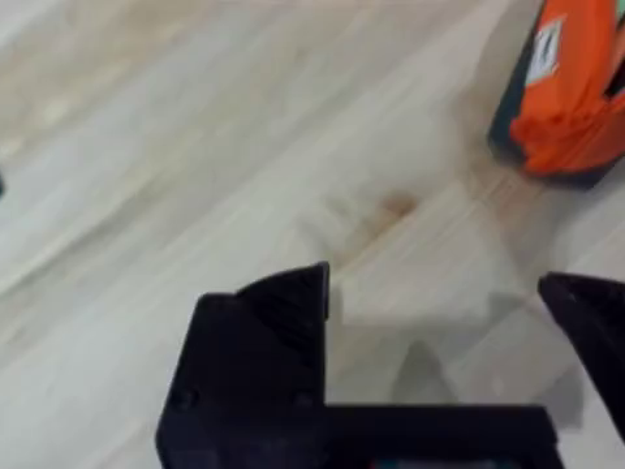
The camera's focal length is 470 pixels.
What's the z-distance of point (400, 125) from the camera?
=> ~13.3 inches.
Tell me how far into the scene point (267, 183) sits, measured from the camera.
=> ~13.4 inches.
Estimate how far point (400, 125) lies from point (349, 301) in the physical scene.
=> ~5.1 inches.
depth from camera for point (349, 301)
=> ~12.3 inches.
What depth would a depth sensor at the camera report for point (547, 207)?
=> ~12.2 inches.
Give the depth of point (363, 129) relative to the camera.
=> ~13.4 inches.
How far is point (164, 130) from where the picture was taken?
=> ~14.2 inches.
